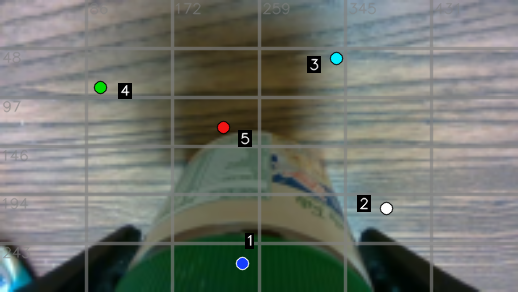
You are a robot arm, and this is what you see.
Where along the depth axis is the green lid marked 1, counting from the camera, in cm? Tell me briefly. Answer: Roughly 5.3 cm.
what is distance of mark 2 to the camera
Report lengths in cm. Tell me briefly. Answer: I'd say 12.4 cm.
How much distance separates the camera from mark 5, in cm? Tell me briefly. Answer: About 11.0 cm from the camera.
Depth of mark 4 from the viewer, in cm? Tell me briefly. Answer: Around 10.5 cm.
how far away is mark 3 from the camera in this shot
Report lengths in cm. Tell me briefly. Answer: It's about 9.8 cm away.
